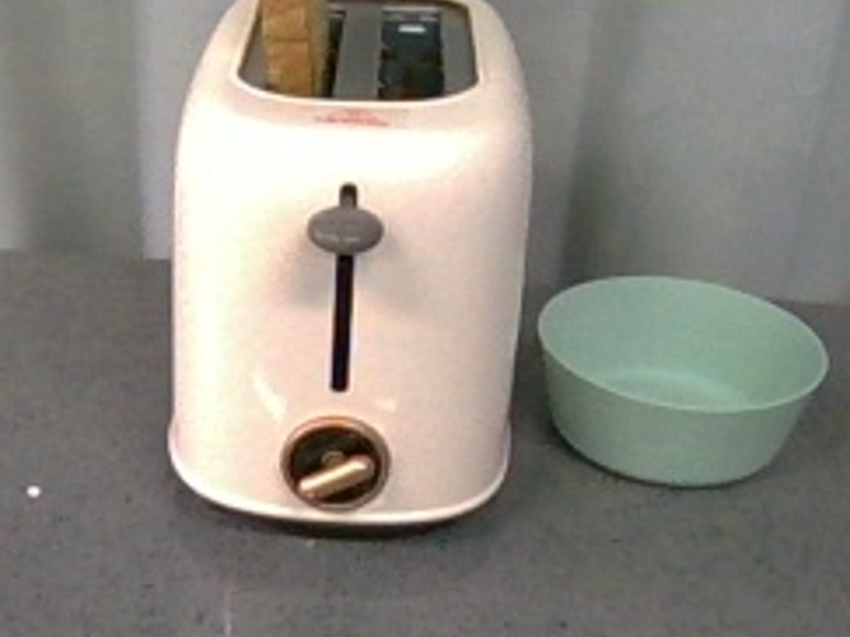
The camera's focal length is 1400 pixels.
1. Determine the physical width of the green bowl.
Options: 23 cm | 11 cm
11 cm
2. Could you check which is nearer to the camera, the green bowl or the cream toaster?
Options: the cream toaster | the green bowl
the cream toaster
